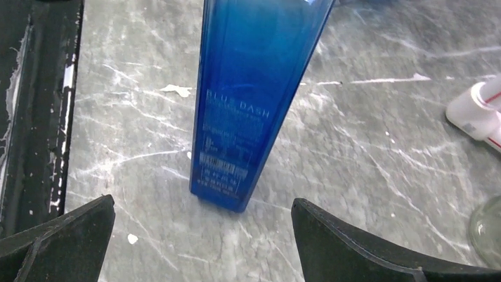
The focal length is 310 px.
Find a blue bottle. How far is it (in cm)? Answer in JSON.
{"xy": [260, 34], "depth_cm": 15.4}
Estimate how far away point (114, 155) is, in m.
0.337
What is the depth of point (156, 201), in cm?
32.2
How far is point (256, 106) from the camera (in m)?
0.190
